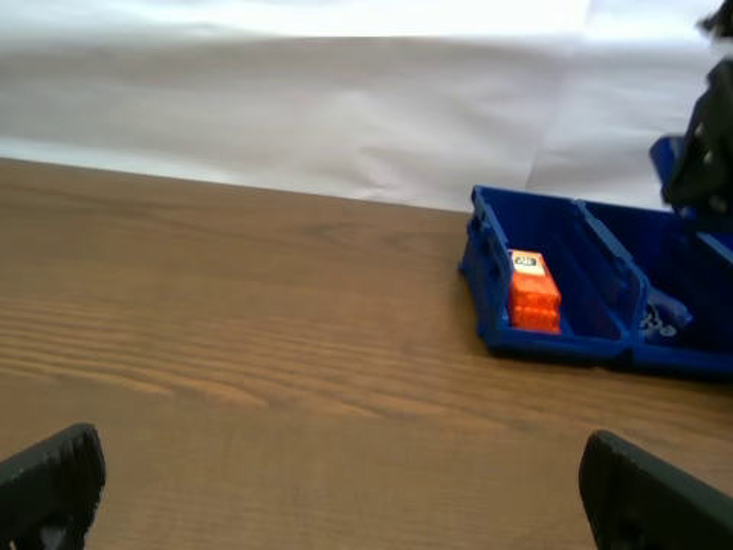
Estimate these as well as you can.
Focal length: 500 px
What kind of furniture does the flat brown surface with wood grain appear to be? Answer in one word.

Table

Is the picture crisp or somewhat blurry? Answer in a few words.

Somewhat blurry

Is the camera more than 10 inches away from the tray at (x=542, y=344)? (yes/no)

Yes

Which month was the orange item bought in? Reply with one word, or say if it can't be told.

Unknown

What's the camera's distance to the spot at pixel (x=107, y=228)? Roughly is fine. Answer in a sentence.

The camera sees the spot at pixel (x=107, y=228) at a depth of 19 inches.

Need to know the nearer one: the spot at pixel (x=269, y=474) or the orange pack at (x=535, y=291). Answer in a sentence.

Depth-wise, of the spot at pixel (x=269, y=474) and the orange pack at (x=535, y=291), the nearer is the spot at pixel (x=269, y=474).

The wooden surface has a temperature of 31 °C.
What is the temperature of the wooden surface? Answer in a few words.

31 °C

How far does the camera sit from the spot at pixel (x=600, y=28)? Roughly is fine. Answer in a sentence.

The spot at pixel (x=600, y=28) lies at roughly 21 inches from the camera.

